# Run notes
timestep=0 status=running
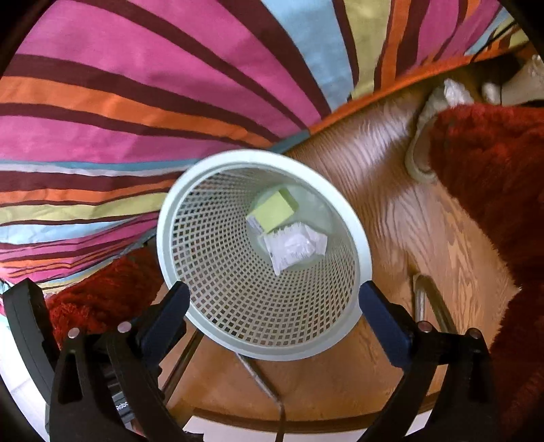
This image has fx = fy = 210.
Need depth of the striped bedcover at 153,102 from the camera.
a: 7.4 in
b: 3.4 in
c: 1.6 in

b

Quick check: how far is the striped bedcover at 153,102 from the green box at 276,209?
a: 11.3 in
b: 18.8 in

a

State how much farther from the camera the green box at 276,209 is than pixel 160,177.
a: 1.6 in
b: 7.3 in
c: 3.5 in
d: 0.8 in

b

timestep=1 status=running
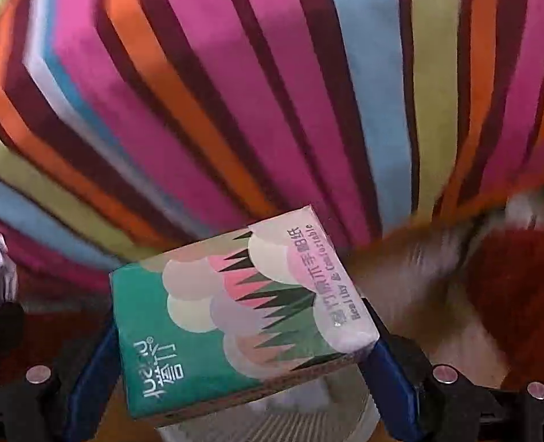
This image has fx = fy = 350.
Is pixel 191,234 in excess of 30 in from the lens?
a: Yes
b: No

b

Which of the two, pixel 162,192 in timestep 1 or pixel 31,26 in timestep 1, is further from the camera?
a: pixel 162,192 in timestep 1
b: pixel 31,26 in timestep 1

a

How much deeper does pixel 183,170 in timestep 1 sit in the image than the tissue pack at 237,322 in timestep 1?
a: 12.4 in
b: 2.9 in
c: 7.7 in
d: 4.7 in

d

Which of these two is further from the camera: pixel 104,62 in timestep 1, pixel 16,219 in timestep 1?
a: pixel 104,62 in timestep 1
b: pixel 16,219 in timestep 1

b

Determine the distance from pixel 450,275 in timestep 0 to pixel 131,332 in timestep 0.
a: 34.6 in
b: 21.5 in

b

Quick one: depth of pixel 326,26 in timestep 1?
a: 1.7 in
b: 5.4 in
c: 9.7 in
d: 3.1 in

b

